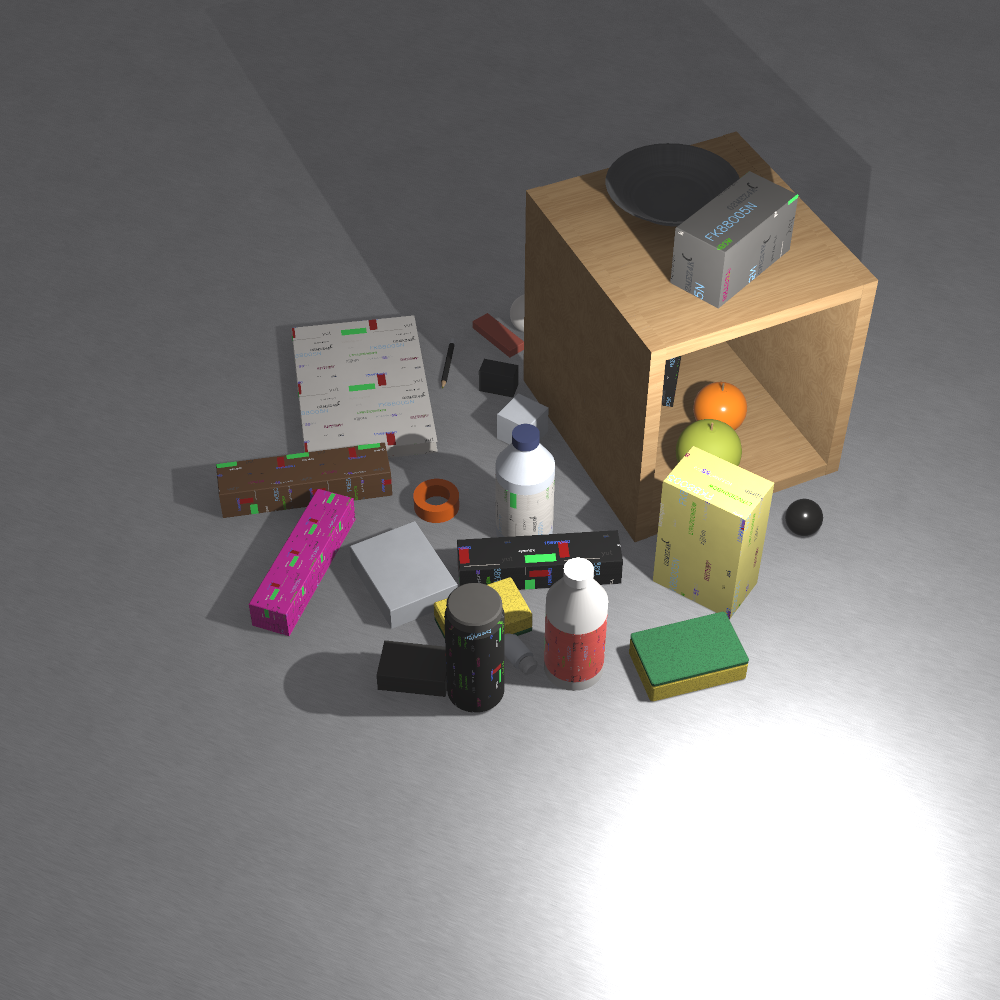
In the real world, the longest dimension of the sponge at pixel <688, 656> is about 0.1 m.
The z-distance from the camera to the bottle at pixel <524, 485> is 1.8 m.
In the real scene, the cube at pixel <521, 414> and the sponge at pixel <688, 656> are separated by 0.4 m, point to point.
